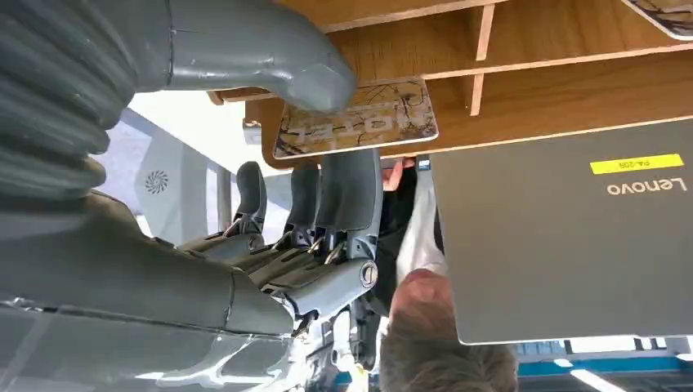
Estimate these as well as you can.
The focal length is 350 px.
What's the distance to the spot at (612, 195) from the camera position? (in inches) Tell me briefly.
In this image, the depth of the spot at (612, 195) is roughly 12.2 inches.
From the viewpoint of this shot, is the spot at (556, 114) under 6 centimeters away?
No
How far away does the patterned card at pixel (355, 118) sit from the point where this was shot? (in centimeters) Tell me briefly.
In this image, the depth of the patterned card at pixel (355, 118) is roughly 12.7 centimeters.
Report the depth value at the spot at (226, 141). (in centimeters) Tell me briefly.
The spot at (226, 141) lies at roughly 47.7 centimeters from the camera.
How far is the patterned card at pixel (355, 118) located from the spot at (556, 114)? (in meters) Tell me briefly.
Going straight from the patterned card at pixel (355, 118) to the spot at (556, 114) covers 0.088 meters.
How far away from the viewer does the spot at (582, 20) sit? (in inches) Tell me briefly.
Along the camera's viewing axis, the spot at (582, 20) is 5.0 inches out.
